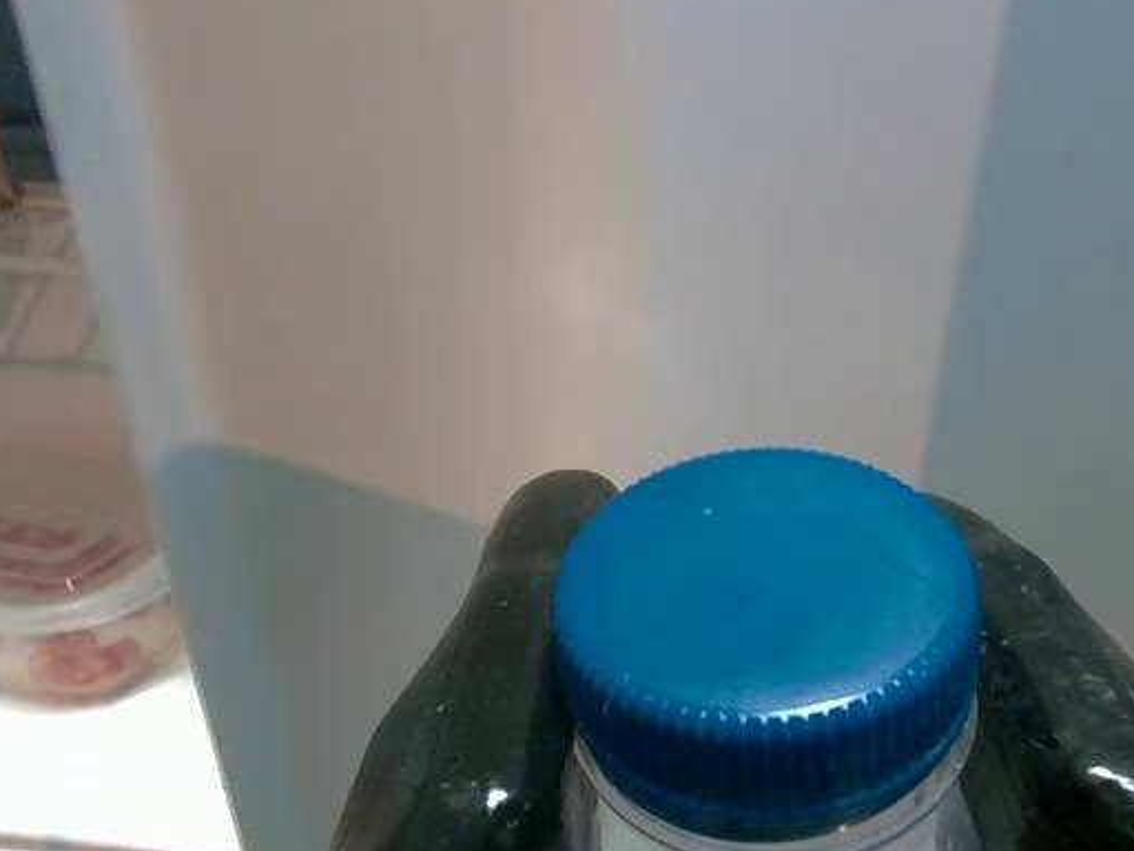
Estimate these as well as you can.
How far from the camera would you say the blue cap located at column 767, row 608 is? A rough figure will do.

I'd estimate 6cm.

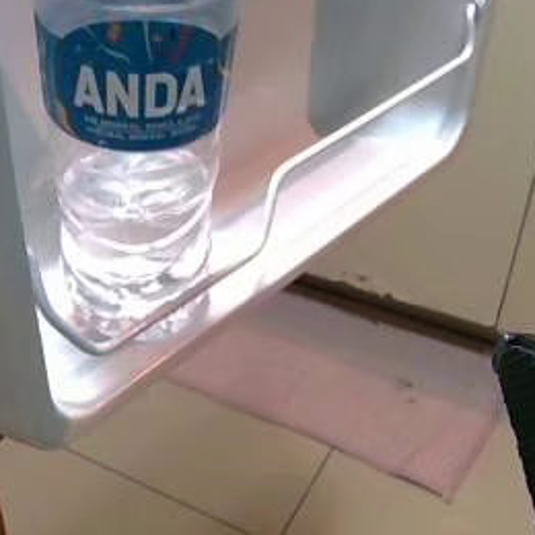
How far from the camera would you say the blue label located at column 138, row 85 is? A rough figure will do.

I'd estimate 26cm.

